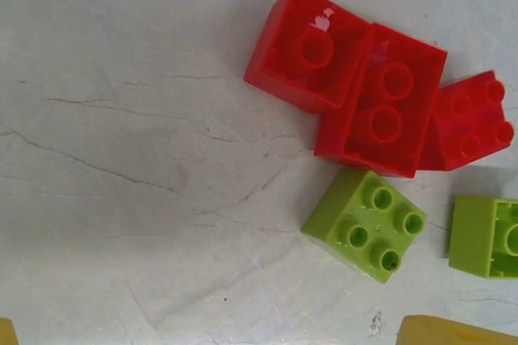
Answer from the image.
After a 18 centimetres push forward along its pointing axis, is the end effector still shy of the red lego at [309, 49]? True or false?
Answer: false
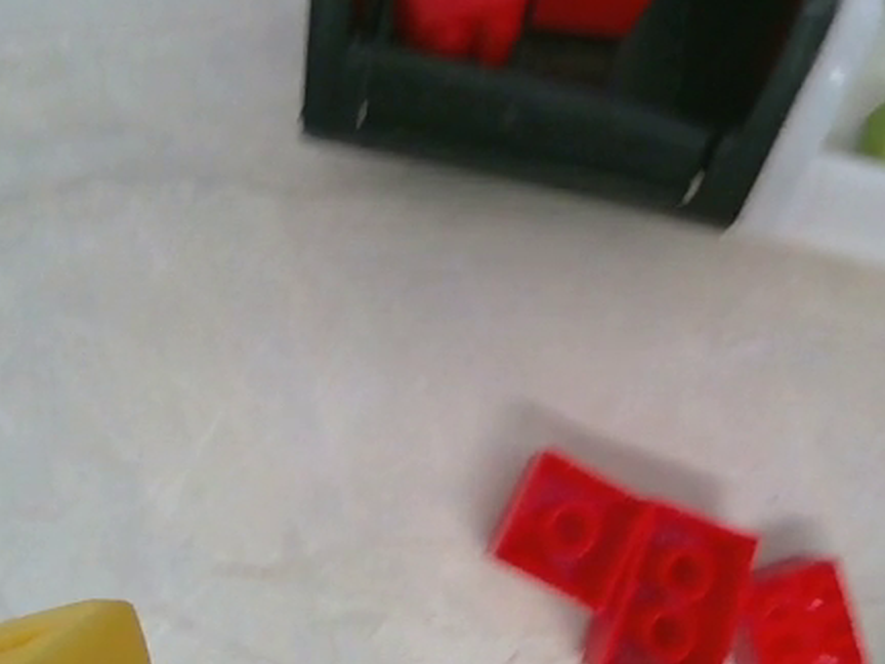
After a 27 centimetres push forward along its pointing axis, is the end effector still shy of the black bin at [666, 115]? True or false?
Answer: false
